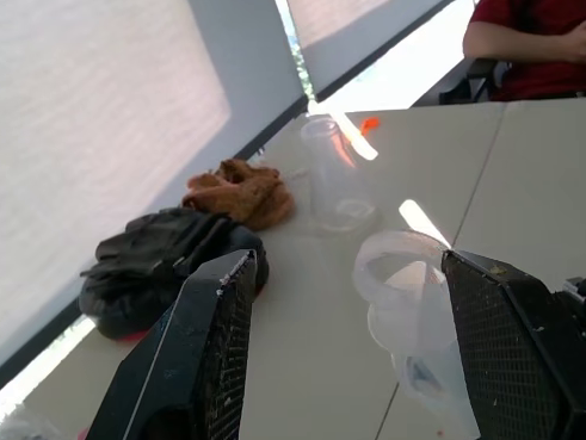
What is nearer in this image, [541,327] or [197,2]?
[541,327]

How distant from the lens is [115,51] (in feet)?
2.689

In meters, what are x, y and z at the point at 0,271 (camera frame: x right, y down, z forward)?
(-0.432, 0.076, 0.702)

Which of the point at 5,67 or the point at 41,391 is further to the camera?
the point at 5,67

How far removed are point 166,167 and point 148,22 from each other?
26.6 cm

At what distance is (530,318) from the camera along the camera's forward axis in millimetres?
67

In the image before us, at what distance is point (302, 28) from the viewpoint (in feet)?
3.907

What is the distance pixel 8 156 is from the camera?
70.1cm

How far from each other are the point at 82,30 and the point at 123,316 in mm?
505

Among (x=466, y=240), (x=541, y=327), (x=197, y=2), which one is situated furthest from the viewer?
(x=197, y=2)

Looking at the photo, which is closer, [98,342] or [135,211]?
[98,342]

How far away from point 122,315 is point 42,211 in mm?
317

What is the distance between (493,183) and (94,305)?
50.6cm

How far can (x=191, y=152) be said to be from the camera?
971 mm

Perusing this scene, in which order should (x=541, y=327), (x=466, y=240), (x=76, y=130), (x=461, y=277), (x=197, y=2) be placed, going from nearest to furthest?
(x=541, y=327) < (x=461, y=277) < (x=466, y=240) < (x=76, y=130) < (x=197, y=2)

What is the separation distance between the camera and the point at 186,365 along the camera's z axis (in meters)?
0.063

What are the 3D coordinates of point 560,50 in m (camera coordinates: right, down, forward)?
(0.613, -0.390, 1.060)

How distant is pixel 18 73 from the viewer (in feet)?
2.309

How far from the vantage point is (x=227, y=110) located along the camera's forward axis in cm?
103.4

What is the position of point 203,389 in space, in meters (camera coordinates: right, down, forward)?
(-0.012, 0.023, 0.063)

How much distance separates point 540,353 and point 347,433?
0.350m

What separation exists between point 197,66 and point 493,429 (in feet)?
3.196

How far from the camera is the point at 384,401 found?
1.278 feet
